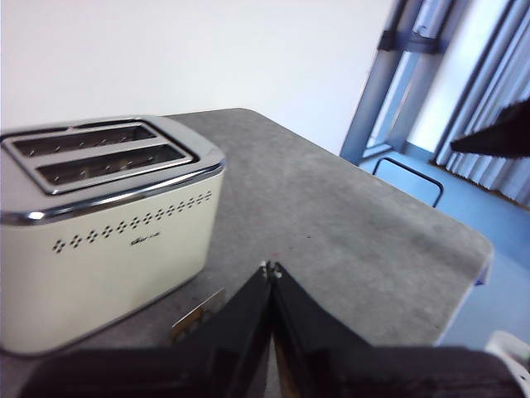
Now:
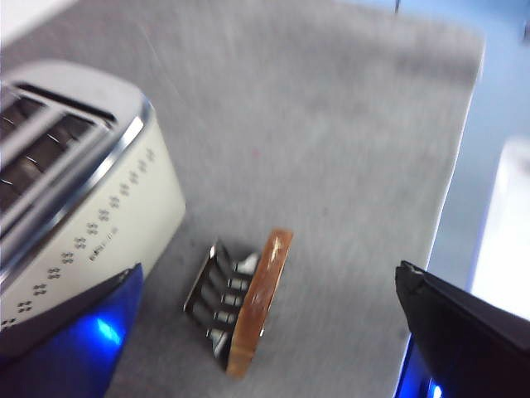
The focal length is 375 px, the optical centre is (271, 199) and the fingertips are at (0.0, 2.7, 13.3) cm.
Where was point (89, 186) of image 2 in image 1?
[161, 185]
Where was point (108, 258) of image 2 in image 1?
[140, 252]
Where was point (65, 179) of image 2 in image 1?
[143, 177]
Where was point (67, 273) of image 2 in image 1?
[112, 239]
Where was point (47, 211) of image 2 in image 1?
[122, 189]
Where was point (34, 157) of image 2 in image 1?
[130, 161]
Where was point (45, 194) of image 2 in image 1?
[125, 179]
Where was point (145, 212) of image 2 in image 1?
[180, 238]
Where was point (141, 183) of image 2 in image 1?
[191, 211]
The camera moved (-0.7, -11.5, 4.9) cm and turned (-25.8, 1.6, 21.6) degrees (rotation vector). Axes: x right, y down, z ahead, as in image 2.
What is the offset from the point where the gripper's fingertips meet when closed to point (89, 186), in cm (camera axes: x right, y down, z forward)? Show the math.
Same point in image 1: (161, 185)
Lens distortion: small
Corrected for the turn = (161, 185) rotated by (25.8, -1.6, -21.6) degrees = (107, 56)
Shift in y = 56 - 186 = -130 px
Pixels from centre = 56 - 199 = -143 px
Depth = (focal length * move down - pixels from centre * move ahead) / shift = (375 * (-11.5) - (-143) * 4.9) / (-130) = (-4312.5 - (-700.7)) / (-130) = -3611.8 / (-130) = 27.8 cm
Right of the camera = (x - centre x) * depth / focal length = (89 - 271) * 27.8 / 375 = -13.5 cm
Down from the camera = (y - centre y) * depth / focal length = (186 - 199) * 27.8 / 375 = -1.0 cm
Offset = (right, down, depth) - fingertips = (-13.5, -1.0, 27.8) - (0.0, 2.7, 13.3) = (-13.5, -3.7, 14.5) cm
Between the fingers? no
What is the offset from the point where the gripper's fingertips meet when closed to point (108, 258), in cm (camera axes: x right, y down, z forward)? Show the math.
Same point in image 1: (140, 252)
Lens distortion: small
Corrected for the turn = (140, 252) rotated by (25.8, -1.6, -21.6) degrees = (124, 132)
Shift in y = 132 - 258 = -126 px
Pixels from centre = 132 - 199 = -67 px
Depth = (focal length * move down - pixels from centre * move ahead) / shift = (375 * (-11.5) - (-67) * 4.9) / (-126) = (-4312.5 - (-328.3)) / (-126) = -3984.2 / (-126) = 31.6 cm
Right of the camera = (x - centre x) * depth / focal length = (108 - 271) * 31.6 / 375 = -13.7 cm
Down from the camera = (y - centre y) * depth / focal length = (258 - 199) * 31.6 / 375 = 5.0 cm
Offset = (right, down, depth) - fingertips = (-13.7, 5.0, 31.6) - (0.0, 2.7, 13.3) = (-13.7, 2.3, 18.3) cm
Between the fingers? no
